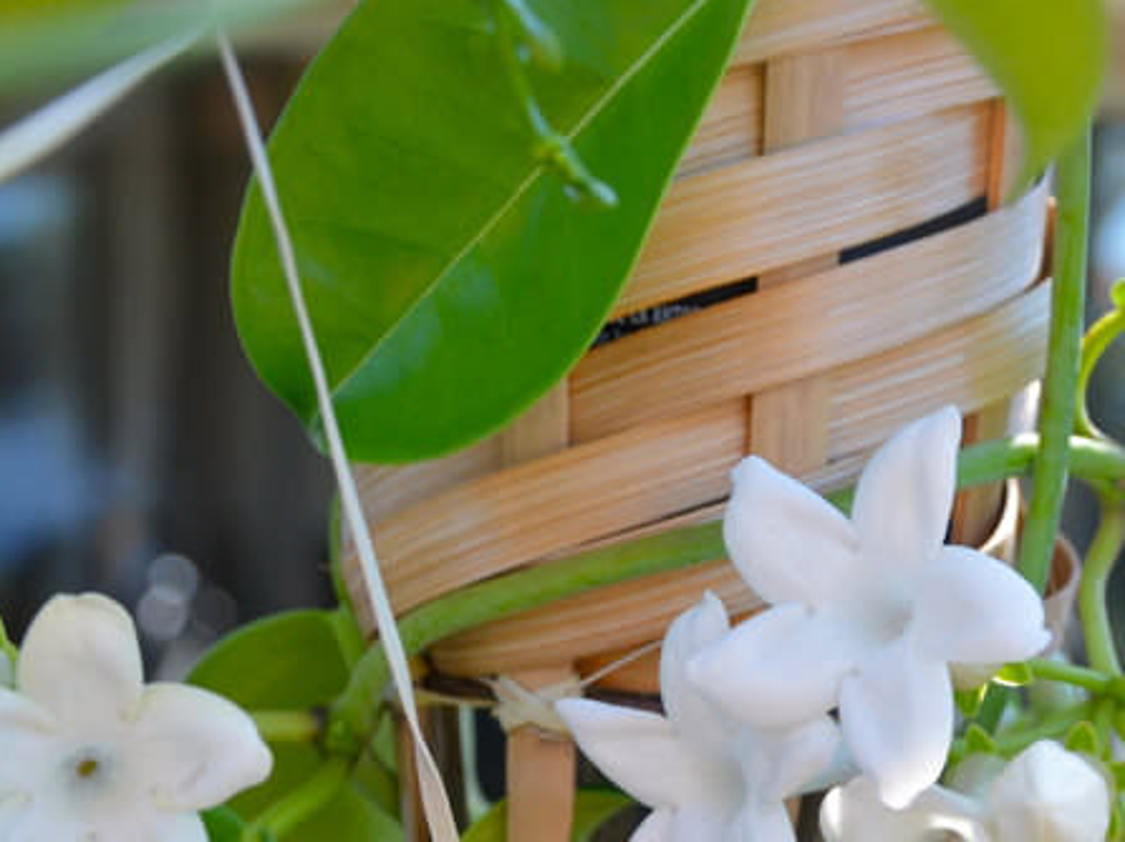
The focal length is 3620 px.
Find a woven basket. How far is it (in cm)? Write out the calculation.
Location: (757, 316)
Endpoints: (447, 664), (974, 69)
Apparent size = sqrt((974 - 447)^2 + (664 - 69)^2) = 795 px
Real size ≈ 10.5 cm
Depth = focal length * real size / apparent size = 3620 * 10.5 / 795 = 47.8 cm
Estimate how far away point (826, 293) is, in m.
0.469
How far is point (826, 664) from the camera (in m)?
0.434
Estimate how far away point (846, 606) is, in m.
0.438
